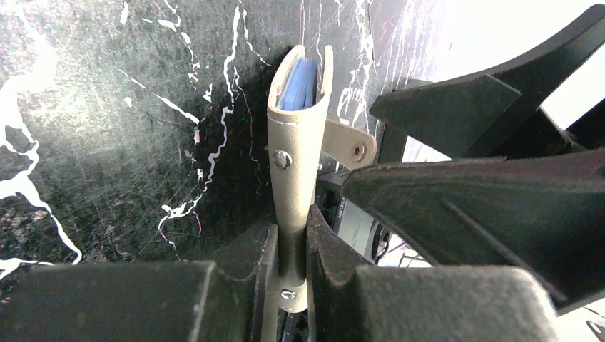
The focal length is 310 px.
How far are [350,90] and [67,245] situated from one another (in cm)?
18.9

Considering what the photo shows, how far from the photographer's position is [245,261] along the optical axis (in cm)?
7.8

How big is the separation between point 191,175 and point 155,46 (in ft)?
0.148

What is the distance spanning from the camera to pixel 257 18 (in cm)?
11.9

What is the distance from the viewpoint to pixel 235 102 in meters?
0.122

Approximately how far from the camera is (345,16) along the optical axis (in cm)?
18.2

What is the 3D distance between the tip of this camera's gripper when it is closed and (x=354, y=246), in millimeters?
131

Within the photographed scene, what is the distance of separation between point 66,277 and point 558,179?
0.373 ft

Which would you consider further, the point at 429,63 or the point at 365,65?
the point at 429,63

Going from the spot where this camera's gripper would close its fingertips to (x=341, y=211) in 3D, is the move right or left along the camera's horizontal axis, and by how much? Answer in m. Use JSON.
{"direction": "right", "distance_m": 0.032}

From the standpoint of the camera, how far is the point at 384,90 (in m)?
0.294

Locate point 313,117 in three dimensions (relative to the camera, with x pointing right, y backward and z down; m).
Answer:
(0.005, -0.088, -0.016)

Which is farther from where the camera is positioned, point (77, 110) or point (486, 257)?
point (486, 257)

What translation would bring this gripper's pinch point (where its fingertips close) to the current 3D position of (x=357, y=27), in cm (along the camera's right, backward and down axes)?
(4.2, -5.2, -11.4)

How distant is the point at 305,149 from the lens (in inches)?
3.63

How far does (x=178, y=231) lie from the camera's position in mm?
115

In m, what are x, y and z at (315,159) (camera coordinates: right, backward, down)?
(0.006, -0.098, -0.005)

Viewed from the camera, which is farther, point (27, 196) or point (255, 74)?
point (255, 74)

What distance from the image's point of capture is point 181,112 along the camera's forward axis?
0.101 metres

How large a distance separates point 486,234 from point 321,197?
114 mm

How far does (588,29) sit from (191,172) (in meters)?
0.191

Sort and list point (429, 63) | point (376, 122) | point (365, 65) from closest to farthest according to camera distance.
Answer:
point (365, 65), point (376, 122), point (429, 63)

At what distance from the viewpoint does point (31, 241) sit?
0.074 meters

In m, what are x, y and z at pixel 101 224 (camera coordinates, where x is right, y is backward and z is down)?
(-0.056, -0.088, 0.015)

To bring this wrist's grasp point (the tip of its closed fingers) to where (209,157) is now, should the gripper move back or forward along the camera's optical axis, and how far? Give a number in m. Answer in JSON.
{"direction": "back", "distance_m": 0.031}

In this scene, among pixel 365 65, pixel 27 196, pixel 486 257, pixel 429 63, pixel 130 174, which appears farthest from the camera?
pixel 429 63

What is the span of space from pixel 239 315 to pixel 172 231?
0.232 feet
